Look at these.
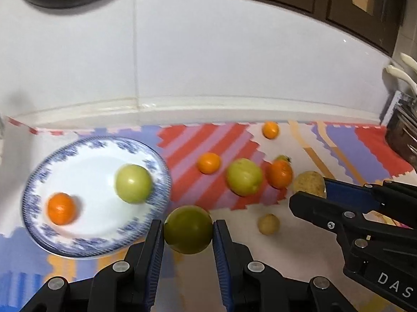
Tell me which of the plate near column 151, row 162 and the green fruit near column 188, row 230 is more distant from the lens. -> plate
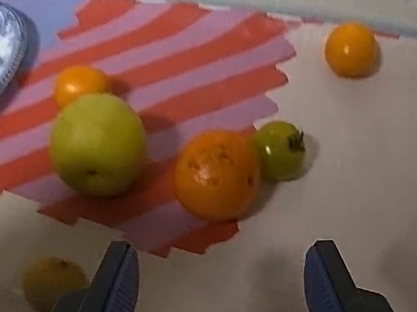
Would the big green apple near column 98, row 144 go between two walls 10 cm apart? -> yes
